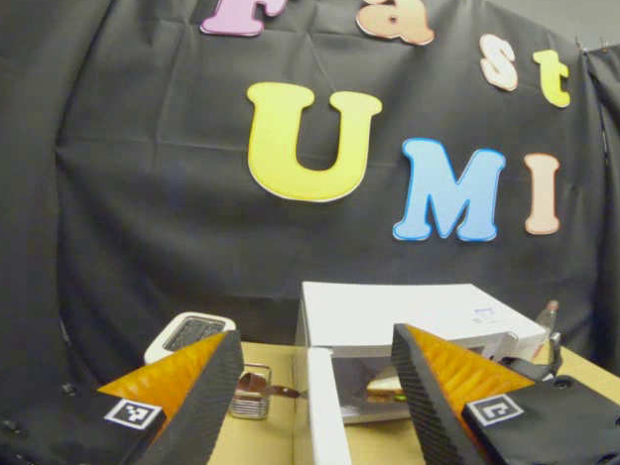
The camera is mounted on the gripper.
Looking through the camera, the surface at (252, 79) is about 28 in away.
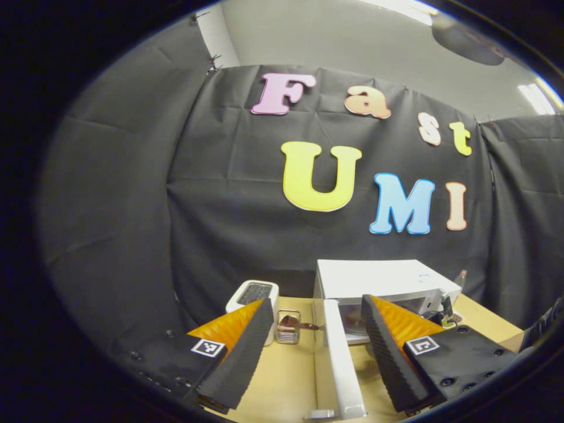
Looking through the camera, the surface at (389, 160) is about 30 in away.
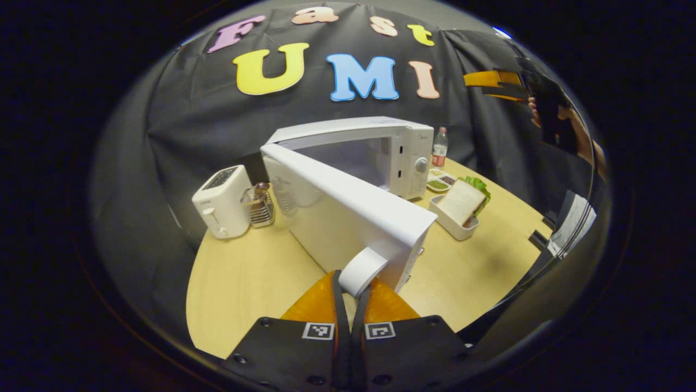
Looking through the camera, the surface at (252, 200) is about 18 in away.
